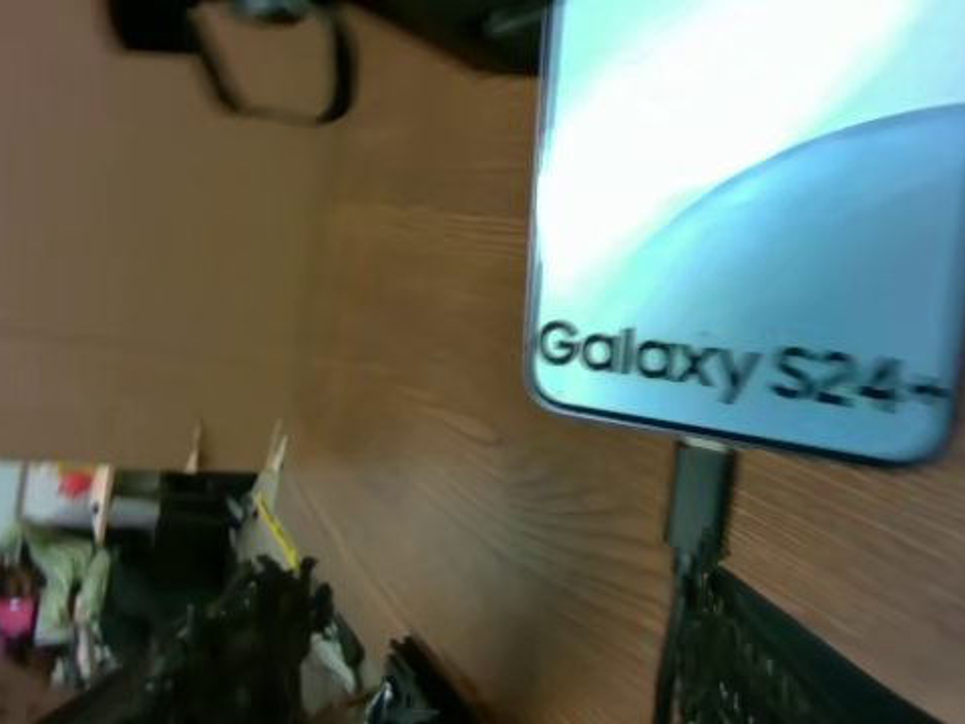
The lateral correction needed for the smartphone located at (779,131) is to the right.
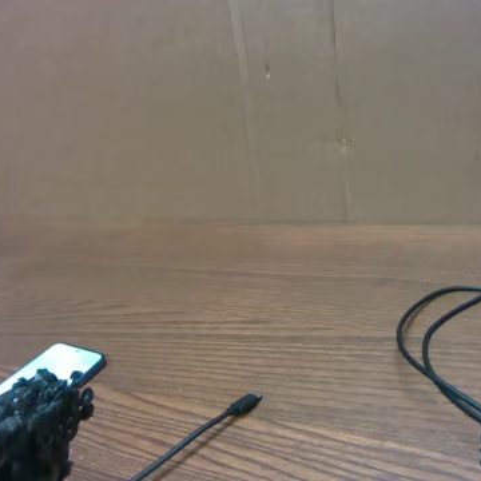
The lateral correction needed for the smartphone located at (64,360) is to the left.
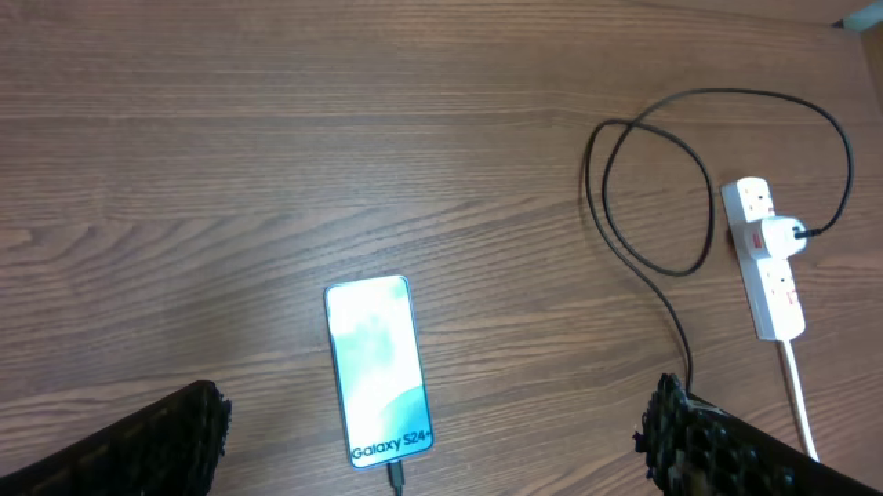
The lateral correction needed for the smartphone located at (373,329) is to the left.
